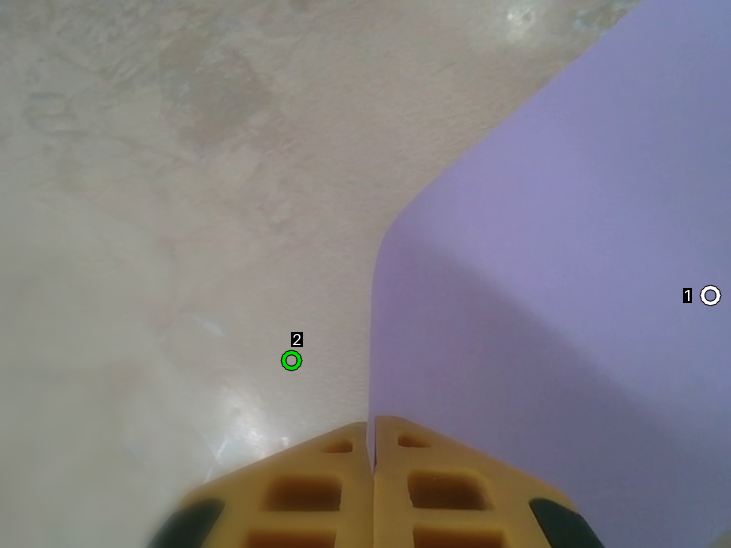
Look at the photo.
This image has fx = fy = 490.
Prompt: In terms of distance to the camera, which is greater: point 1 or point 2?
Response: Point 2

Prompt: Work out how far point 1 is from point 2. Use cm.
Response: 11.2 cm

